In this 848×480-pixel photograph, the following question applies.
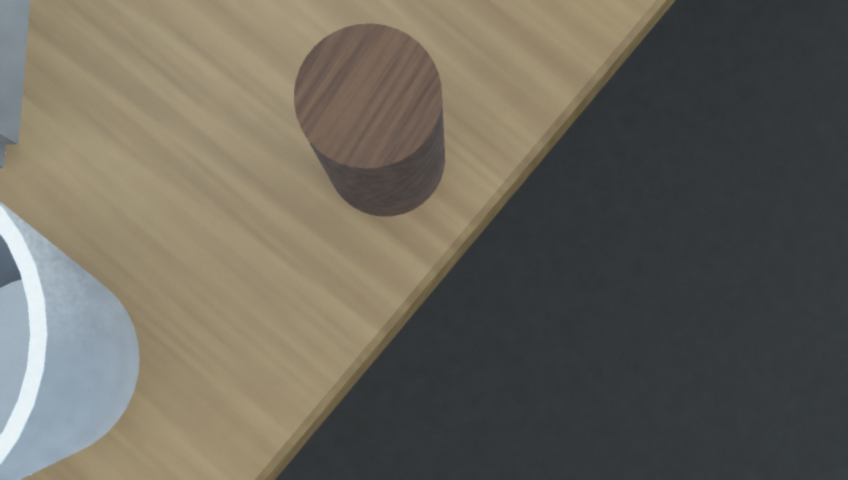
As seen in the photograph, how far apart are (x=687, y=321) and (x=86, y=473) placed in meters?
0.863

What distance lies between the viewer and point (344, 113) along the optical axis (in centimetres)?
26.5

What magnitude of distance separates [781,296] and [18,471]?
0.968 meters

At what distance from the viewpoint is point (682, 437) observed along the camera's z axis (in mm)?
1107

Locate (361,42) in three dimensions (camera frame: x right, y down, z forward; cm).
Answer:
(-1.4, -4.3, 26.7)

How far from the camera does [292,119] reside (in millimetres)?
335

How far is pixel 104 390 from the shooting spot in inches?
11.16

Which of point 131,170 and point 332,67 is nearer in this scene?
point 332,67

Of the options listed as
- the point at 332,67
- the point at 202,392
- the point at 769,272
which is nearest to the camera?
the point at 332,67

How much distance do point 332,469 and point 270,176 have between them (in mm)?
812

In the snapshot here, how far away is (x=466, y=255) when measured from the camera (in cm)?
113.4

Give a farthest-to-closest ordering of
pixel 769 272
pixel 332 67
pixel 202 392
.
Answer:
pixel 769 272 > pixel 202 392 > pixel 332 67

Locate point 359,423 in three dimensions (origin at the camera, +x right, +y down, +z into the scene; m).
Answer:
(-0.059, 0.167, 1.116)

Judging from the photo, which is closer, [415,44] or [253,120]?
[415,44]

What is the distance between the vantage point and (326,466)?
43.77 inches

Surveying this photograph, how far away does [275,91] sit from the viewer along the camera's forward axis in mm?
336

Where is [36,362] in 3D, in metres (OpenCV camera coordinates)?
(-0.070, 0.022, 0.220)

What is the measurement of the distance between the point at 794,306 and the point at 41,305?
988 mm

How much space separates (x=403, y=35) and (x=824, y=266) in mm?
936

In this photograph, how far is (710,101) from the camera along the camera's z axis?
3.765ft

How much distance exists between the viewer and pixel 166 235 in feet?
1.087

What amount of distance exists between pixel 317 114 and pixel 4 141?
113mm
